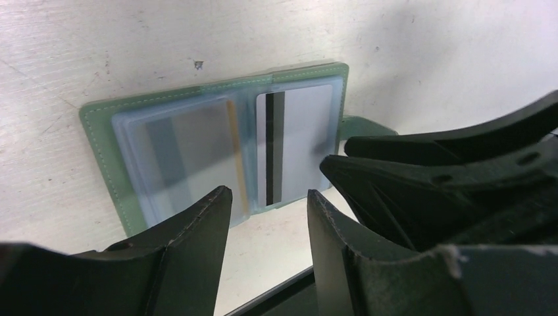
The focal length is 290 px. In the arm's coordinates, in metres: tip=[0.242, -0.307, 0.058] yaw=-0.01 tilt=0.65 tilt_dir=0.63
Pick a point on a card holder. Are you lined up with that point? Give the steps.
Card holder: pixel (99, 135)
Spot straight below the gripper: (235, 160)
Error right in the image ≈ -0.068 m
Error up in the image ≈ 0.030 m
Image right, in the arm's axes = (cos(yaw), sin(yaw)) = (cos(-0.01), sin(-0.01)) = (1.000, -0.010)
Image up, in the arm's axes = (-sin(yaw), cos(yaw)) = (0.010, 1.000)
Move = error right × image right + error up × image up = -0.068 × (1.000, -0.010) + 0.030 × (0.010, 1.000) = (-0.068, 0.031) m
New position = tip + move = (0.242, -0.307) + (-0.068, 0.031) = (0.174, -0.276) m
Distance to move = √((-0.068)² + 0.031²) = 0.075 m
Lined up (within 0.02 m)? 0.075 ≥ 0.02, so no
